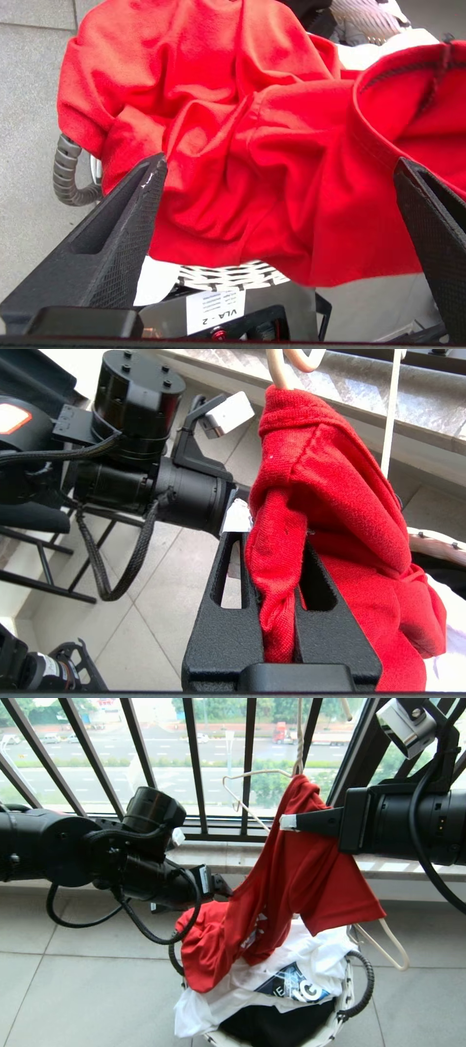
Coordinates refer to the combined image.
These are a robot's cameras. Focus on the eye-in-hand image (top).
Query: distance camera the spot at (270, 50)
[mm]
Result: That's 226 millimetres.
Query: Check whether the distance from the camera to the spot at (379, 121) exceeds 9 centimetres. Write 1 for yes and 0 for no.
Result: 1
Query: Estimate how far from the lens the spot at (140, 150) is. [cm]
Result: 19.3 centimetres from the camera.
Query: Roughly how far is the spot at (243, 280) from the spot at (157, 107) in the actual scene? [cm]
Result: Somewhere around 26.2 centimetres.
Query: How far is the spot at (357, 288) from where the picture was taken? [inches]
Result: It's roughly 45.2 inches from the lens.
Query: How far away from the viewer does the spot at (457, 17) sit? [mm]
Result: Approximately 818 millimetres.
